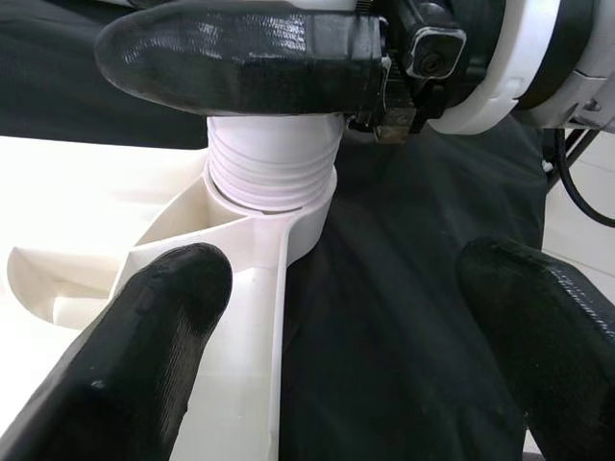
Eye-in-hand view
distance from camera to pixel [505, 279]? Answer: 8.0 cm
Estimate the true distance between pixel [389, 262] and pixel [128, 327]. Answer: 15.9 cm
Of pixel [410, 186] and pixel [203, 83], which sits deeper in the scene? Answer: pixel [410, 186]
